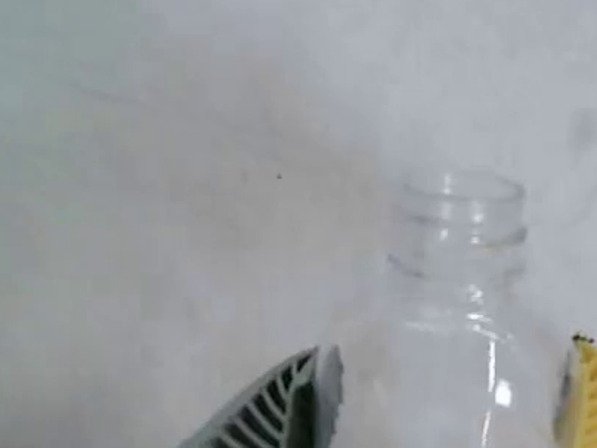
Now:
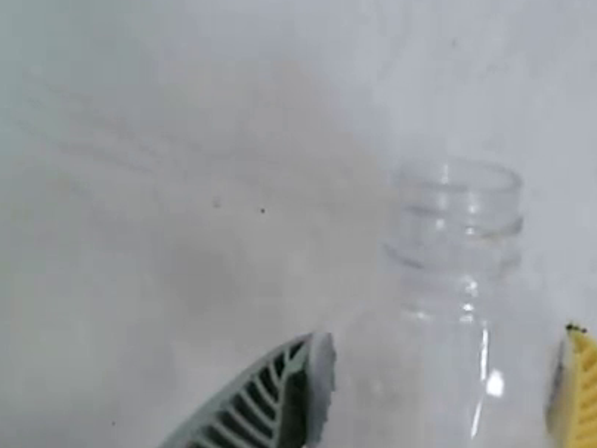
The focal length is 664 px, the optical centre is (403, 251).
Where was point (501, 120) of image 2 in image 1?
[483, 102]
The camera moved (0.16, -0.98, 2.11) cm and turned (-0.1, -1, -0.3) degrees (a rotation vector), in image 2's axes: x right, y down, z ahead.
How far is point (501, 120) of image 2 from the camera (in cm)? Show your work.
Same point in image 1: (483, 102)
Lens distortion: small
With the camera's turn undone = (483, 102) rotated by (0.1, 1, 0.3) degrees = (496, 101)
Shift in y = 101 - 120 = -19 px
Pixels from centre = 101 - 251 = -150 px
Depth = (focal length * move down - pixels from centre * move ahead) / shift = (664 * (-0.98) - (-150) * 2.11) / (-19) = (-650.72 - (-316.5)) / (-19) = -334.22 / (-19) = 17.6 cm
